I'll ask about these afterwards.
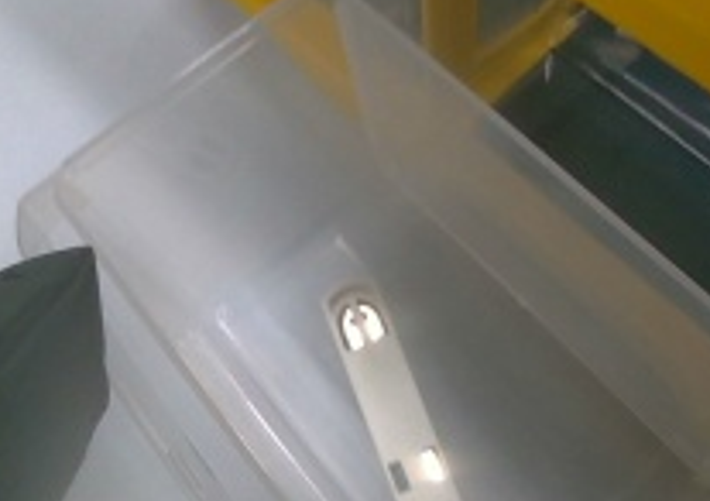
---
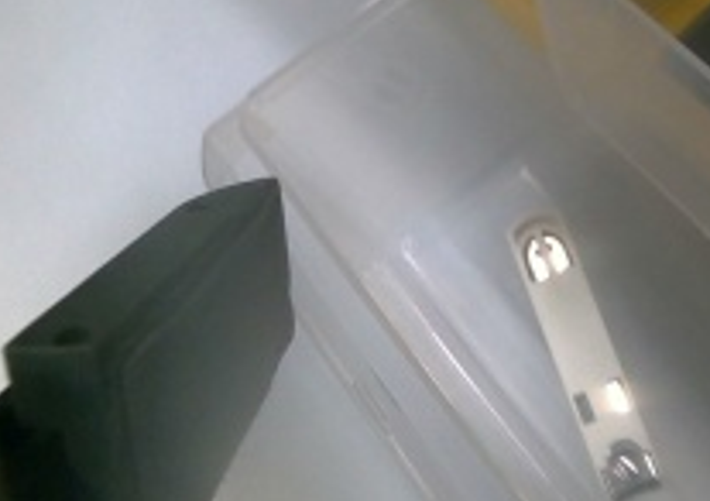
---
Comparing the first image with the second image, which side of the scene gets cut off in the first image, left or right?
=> Left.
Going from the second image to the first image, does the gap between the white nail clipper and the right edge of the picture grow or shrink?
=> Grow.
